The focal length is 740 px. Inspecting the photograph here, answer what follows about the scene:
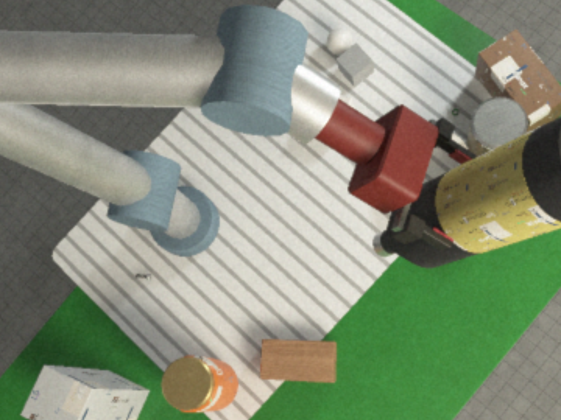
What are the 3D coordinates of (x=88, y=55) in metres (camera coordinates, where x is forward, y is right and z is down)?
(0.633, -0.160, -0.128)

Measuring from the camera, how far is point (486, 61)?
3.452ft

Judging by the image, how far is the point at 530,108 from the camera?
1.02 meters

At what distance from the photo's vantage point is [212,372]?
0.96m

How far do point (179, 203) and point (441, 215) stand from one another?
16.97 inches

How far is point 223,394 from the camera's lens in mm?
999

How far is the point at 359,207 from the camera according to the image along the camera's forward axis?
3.637ft

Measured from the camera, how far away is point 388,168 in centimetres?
66.3

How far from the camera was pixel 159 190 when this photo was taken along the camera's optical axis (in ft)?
3.10

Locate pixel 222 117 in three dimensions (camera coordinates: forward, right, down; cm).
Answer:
(65.8, -5.1, -8.0)

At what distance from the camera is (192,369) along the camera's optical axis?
0.96 m

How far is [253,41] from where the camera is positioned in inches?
24.61

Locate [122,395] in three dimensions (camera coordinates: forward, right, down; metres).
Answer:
(1.006, -0.217, 0.255)
